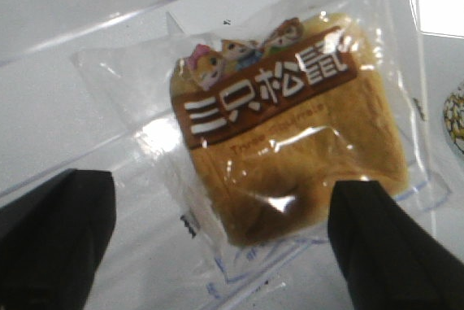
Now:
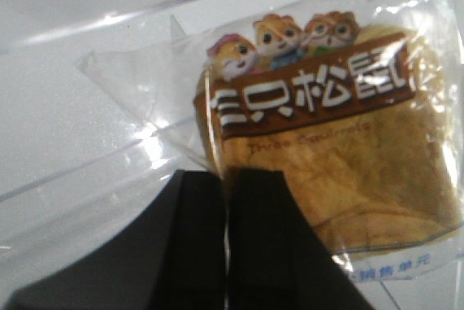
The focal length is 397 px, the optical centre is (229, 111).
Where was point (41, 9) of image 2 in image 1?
[48, 16]
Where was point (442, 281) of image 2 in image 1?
hidden
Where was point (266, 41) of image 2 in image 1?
moved
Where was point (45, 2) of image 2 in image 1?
[52, 10]
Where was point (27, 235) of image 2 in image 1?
hidden
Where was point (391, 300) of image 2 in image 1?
hidden
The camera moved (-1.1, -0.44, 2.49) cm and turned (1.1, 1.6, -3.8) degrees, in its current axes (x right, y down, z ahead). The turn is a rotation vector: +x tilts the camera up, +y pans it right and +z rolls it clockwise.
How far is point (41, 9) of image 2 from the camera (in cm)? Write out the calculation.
Same point in image 1: (48, 16)
Lens distortion: small
With the camera's turn undone = (48, 16) rotated by (-1.1, -1.6, 3.8) degrees = (42, 11)
Disparity in y = 11 - 9 = 2 px, too small to triangulate
Depth: about 32.8 cm
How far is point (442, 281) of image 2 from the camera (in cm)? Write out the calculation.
Same point in image 1: hidden, so can't triangulate
Depth: about 27.8 cm
